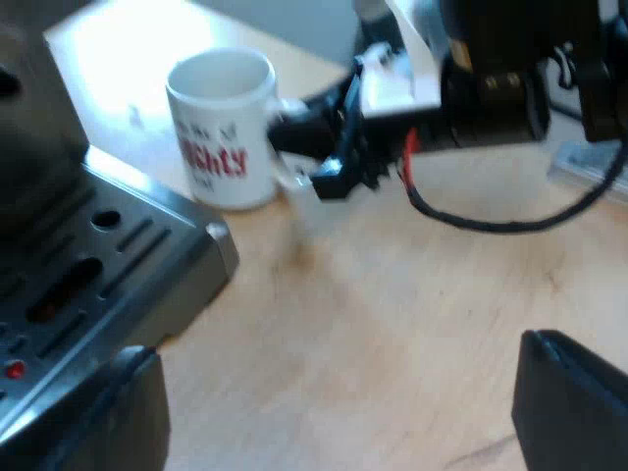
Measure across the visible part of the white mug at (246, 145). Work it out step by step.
Real size ≈ 12.5 cm
Endpoints: (222, 48), (261, 204)
Size in the image = √((261 - 222)² + (204 - 48)²) = 161 px
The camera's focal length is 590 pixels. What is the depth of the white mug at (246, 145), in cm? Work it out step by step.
Distance = focal length · real size / size in the image = 590 · 12.5 / 161 = 45.8 cm
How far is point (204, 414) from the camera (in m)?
0.38
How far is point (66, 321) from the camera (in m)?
0.35
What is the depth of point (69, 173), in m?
0.42
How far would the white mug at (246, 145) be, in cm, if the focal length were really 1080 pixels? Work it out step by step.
Distance = focal length · real size / size in the image = 1080 · 12.5 / 161 = 83.9 cm
